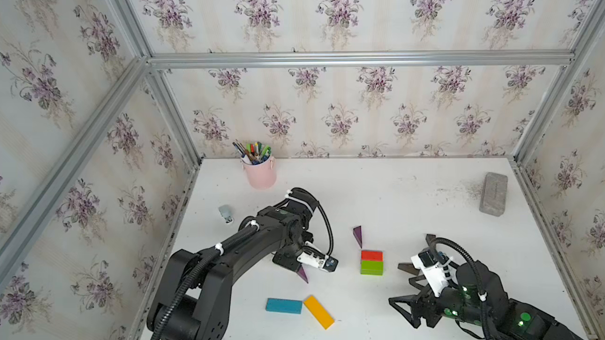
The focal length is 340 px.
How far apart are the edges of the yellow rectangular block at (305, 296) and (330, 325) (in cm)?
9.7
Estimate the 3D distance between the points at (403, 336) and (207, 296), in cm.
54.4
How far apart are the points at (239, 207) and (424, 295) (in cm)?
66.7
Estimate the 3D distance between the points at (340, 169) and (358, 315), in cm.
52.4
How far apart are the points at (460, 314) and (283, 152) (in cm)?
84.0
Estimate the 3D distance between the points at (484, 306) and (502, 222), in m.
0.560
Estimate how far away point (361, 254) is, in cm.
95.3
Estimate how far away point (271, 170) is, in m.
1.088
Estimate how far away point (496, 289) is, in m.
0.571
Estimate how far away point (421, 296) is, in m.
0.662
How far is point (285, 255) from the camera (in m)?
0.801
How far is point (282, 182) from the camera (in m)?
1.160
